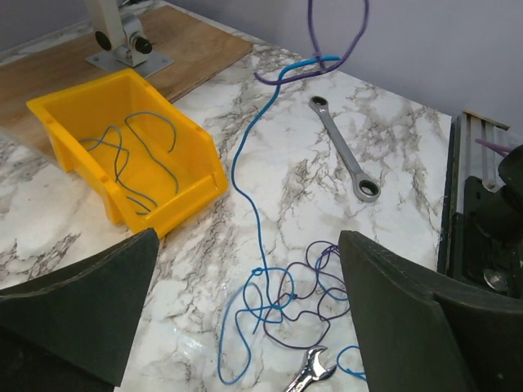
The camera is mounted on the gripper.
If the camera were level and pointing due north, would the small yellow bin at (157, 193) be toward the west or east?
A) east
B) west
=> B
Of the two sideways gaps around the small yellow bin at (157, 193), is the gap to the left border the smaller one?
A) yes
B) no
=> A
